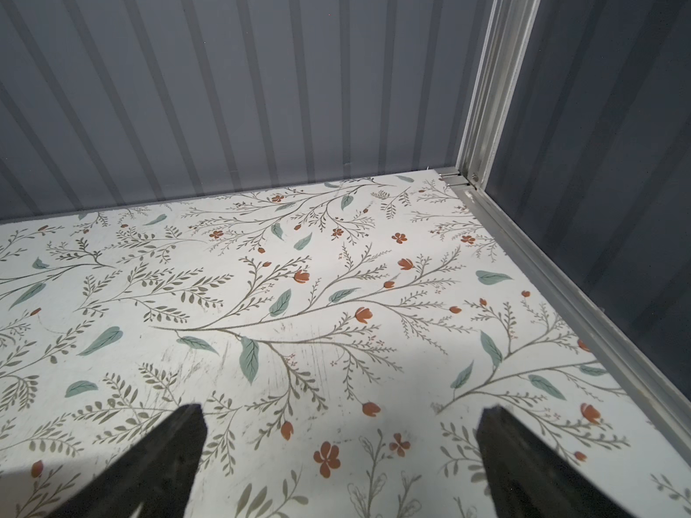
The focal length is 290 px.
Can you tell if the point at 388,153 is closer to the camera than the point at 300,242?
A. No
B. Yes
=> A
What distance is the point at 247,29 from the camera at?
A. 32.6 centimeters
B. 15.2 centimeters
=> A
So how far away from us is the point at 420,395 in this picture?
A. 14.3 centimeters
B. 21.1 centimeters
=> B
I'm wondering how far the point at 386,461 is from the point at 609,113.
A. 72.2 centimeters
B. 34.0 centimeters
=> B
